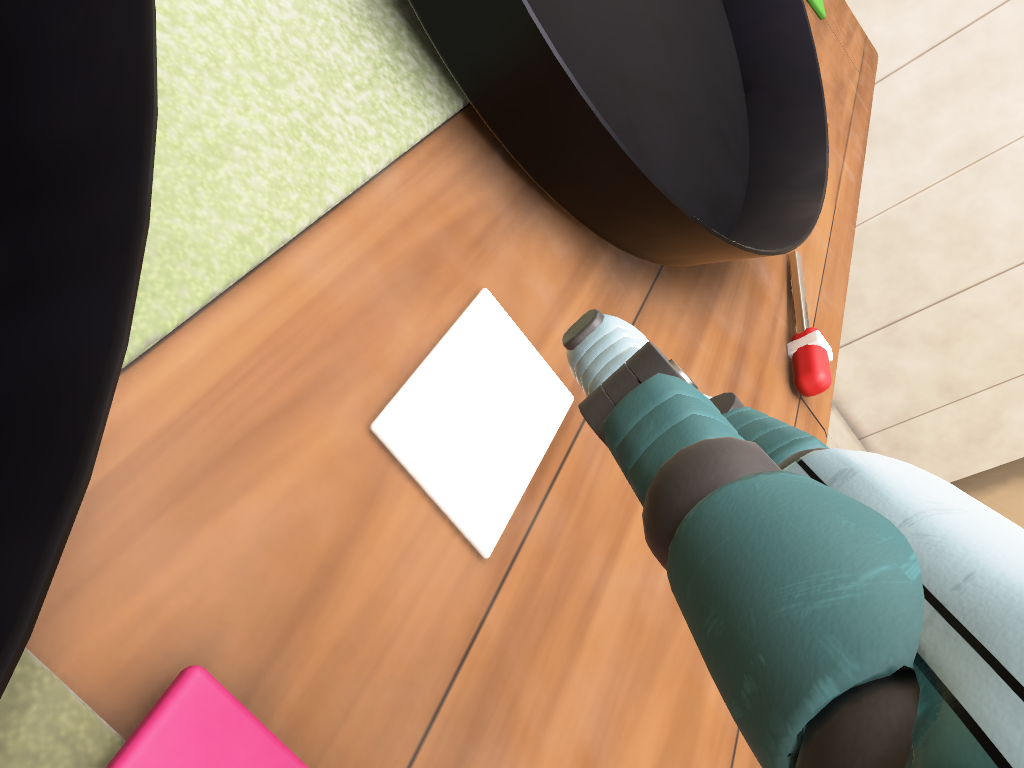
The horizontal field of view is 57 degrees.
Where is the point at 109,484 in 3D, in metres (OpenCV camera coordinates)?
(-0.098, 0.024, 0.227)

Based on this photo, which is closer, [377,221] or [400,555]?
[400,555]

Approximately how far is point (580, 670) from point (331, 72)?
0.236 m

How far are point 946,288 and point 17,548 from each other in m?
2.657

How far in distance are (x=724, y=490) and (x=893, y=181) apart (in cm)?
253.5

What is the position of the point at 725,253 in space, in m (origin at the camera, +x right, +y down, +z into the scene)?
(0.108, -0.066, 0.471)

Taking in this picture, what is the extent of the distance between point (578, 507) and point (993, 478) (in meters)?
2.814

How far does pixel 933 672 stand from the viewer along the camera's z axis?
72 millimetres

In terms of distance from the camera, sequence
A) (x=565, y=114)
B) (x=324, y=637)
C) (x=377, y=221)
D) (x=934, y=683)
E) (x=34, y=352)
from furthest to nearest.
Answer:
(x=565, y=114), (x=377, y=221), (x=324, y=637), (x=34, y=352), (x=934, y=683)

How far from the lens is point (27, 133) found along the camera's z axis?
0.679 feet

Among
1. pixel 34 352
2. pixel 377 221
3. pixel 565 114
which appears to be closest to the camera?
pixel 34 352

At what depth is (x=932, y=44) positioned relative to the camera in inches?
86.45

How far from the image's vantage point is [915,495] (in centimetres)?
9.7

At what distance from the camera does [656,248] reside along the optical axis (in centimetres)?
46.8

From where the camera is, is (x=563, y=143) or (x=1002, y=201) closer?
(x=563, y=143)

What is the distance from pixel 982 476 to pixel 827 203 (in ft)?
7.749

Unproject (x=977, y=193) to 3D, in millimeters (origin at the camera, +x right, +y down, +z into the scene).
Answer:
(1163, -476, 2335)

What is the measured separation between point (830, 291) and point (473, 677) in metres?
0.521

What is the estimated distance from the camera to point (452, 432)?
0.322 m

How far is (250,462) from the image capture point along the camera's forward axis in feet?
0.851

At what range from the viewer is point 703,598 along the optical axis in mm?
94

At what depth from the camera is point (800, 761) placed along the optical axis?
79mm

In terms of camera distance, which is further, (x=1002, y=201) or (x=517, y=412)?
(x=1002, y=201)
